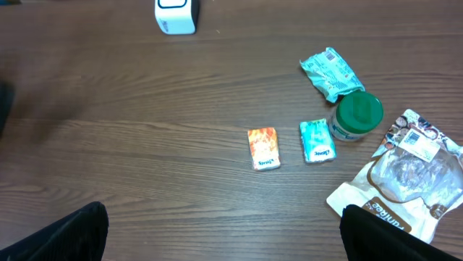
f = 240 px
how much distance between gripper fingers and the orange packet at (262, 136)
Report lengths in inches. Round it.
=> 14 in.
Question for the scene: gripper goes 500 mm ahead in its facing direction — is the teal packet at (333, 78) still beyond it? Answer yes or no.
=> No.
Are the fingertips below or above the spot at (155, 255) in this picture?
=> The fingertips appear above the spot at (155, 255) in the picture.
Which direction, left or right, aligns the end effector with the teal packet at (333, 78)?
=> Right, no doubt.
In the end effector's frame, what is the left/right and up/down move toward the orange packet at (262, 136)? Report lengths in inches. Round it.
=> The sideways and vertical offset from the gripper's axis to the orange packet at (262, 136) is 2 in to the right and 5 in down.
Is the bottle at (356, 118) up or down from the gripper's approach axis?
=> To aim directly at the bottle at (356, 118), the end effector must shift, in its own frame, down.
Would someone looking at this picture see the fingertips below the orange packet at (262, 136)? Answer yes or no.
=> Yes.
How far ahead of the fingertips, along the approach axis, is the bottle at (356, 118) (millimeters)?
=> Around 268 mm to go.
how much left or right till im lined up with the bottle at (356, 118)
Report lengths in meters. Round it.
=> Roughly 0.20 m to the right for the bottle at (356, 118).
